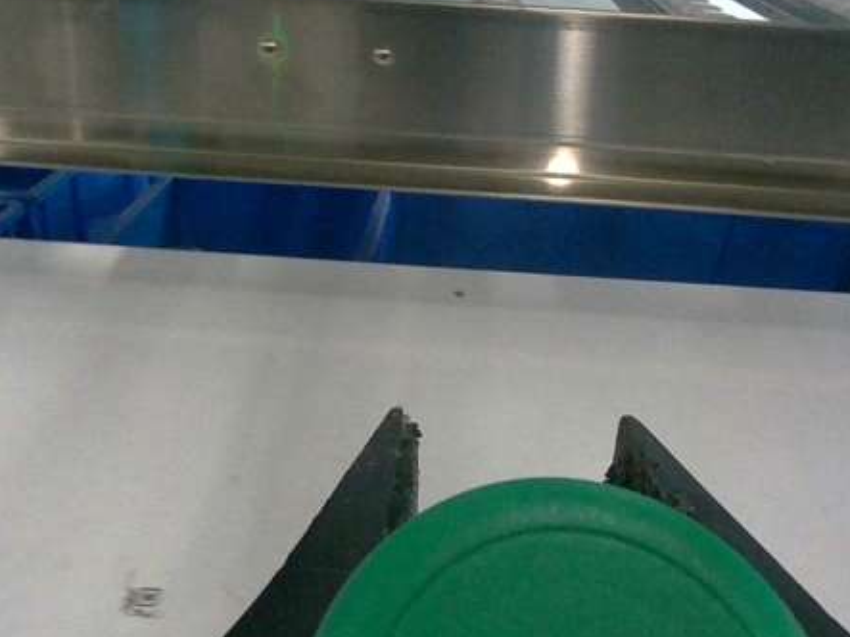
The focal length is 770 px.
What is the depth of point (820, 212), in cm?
42.5
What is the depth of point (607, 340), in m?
0.448
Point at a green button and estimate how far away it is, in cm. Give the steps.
Pixel: (534, 591)
Edges: (342, 592), (772, 592)
Apparent size = 772 - 342 = 430 px
Physical size ~ 3.6 cm
Depth = focal length * physical size / apparent size = 770 * 3.6 / 430 = 6.4 cm
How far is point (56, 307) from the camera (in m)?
0.448
